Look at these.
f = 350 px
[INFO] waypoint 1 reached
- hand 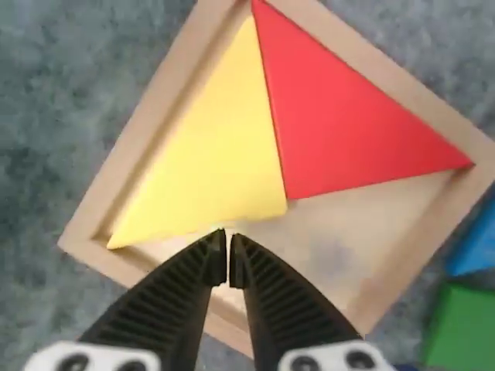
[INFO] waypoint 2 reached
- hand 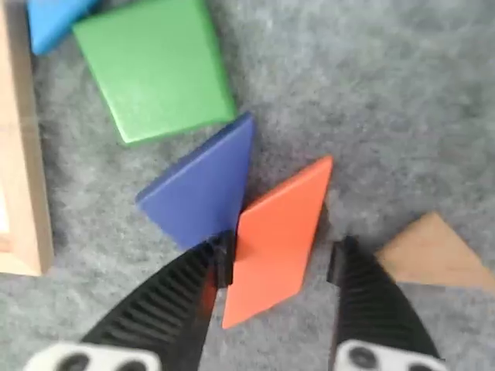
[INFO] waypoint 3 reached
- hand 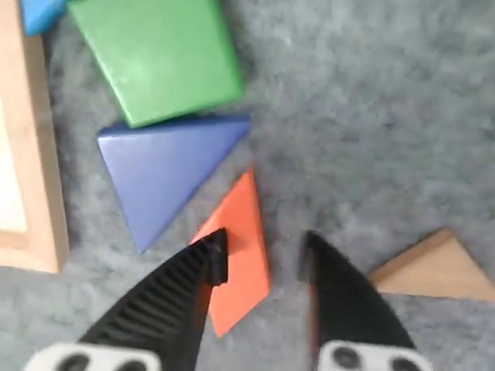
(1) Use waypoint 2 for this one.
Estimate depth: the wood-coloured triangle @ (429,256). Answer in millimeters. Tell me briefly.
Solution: I'd estimate 121 mm.
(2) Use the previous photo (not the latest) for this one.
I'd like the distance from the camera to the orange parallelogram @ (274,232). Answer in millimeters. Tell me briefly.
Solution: Close to 118 mm.
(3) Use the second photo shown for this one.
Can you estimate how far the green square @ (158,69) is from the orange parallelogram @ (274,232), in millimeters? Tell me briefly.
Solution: About 62 mm, straight-line.
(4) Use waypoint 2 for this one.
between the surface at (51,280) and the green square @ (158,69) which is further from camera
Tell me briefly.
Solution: That would be the surface at (51,280).
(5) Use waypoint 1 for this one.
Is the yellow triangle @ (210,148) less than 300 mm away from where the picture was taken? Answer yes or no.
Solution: Yes.
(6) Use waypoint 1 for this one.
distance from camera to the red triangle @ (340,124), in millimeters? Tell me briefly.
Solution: 125 mm from the camera.
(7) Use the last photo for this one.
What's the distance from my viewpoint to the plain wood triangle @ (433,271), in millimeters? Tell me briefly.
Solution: About 123 mm from the camera.
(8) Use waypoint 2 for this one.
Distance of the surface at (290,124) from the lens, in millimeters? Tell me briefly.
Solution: It's 105 mm away.
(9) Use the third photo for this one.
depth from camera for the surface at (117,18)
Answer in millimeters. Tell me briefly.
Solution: Looks like 91 mm.
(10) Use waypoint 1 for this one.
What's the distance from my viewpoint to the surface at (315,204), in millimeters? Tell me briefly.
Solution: Around 139 mm.
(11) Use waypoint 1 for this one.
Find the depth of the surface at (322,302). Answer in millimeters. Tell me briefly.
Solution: Close to 91 mm.
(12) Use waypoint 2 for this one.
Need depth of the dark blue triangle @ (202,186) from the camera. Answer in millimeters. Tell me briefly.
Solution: Estimated at 113 mm.
